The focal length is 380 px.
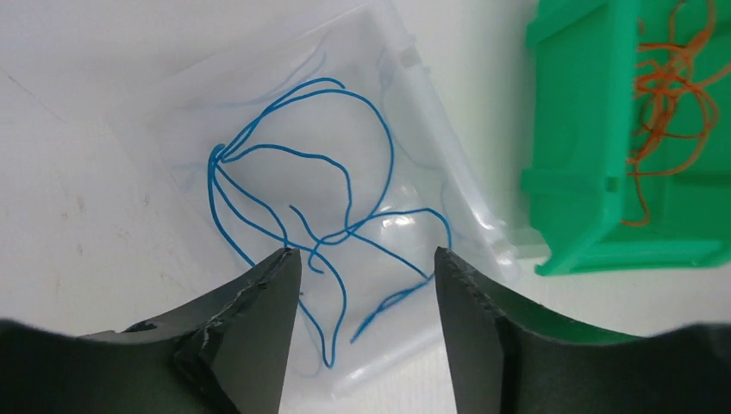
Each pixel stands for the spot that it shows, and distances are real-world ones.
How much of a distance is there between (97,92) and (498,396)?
0.25 m

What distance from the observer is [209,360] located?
0.221 ft

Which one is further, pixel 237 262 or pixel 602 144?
pixel 237 262

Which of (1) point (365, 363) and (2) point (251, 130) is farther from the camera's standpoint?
(1) point (365, 363)

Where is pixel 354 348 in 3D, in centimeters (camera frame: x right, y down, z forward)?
(-1.0, 9.0, 24.4)

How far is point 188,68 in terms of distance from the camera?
0.712 ft

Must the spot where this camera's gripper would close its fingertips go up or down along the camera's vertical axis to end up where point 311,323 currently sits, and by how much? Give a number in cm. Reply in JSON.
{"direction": "down", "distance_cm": 5.3}

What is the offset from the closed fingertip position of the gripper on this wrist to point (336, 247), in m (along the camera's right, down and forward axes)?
(-0.019, 0.005, 0.085)

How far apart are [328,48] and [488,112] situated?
0.352ft

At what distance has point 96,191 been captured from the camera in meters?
0.22

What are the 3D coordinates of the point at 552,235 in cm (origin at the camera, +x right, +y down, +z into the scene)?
(10.3, 1.4, 21.1)

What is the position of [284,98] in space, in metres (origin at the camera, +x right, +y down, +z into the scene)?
(-0.051, -0.066, 0.222)

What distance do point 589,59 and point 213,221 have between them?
0.723 feet

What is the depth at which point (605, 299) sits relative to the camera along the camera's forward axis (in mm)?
261

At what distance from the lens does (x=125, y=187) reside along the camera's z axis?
0.22 m

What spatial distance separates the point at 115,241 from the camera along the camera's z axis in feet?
0.73

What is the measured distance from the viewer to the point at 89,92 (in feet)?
0.70

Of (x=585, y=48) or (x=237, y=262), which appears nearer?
(x=585, y=48)

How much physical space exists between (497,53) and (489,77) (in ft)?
0.05

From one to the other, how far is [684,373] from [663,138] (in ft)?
0.88

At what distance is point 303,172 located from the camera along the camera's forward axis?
0.745ft

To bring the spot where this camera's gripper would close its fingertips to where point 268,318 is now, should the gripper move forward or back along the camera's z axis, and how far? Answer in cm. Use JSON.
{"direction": "back", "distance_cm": 4.6}

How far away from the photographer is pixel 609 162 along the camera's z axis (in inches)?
6.50

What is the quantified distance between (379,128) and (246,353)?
6.69 inches

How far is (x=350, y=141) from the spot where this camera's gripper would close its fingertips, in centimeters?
10.1
